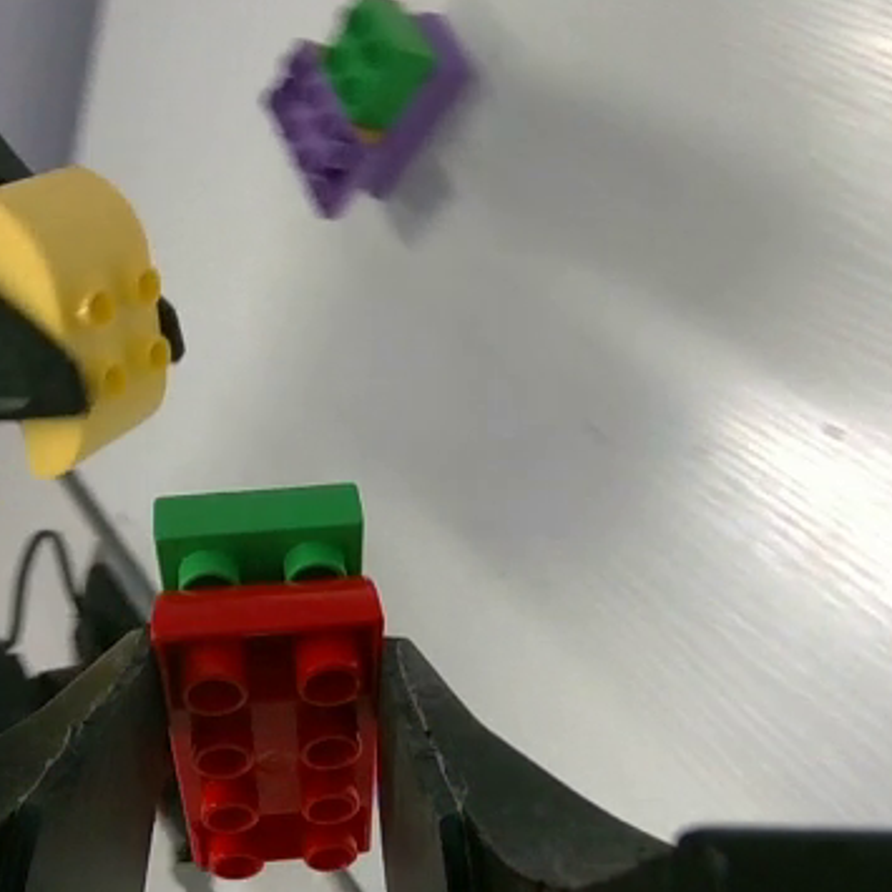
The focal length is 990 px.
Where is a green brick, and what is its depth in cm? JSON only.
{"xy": [257, 533], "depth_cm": 14.7}
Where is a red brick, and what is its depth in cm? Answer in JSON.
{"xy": [267, 724], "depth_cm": 14.5}
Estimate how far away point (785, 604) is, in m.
0.275
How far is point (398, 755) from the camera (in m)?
0.099
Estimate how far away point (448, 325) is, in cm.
37.2
